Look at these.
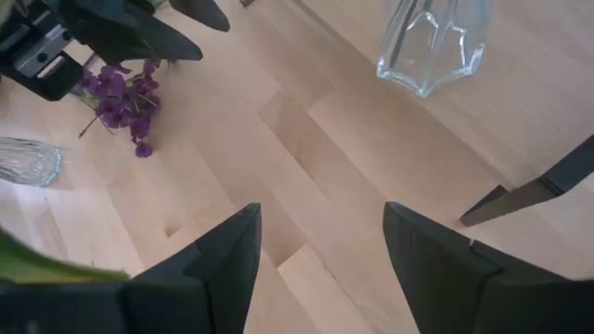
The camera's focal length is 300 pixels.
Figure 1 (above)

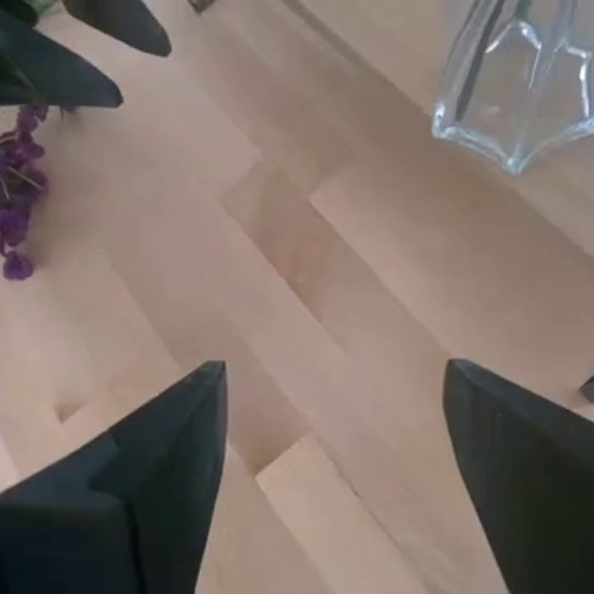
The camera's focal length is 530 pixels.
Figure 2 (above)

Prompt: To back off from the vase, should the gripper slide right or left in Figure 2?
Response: left

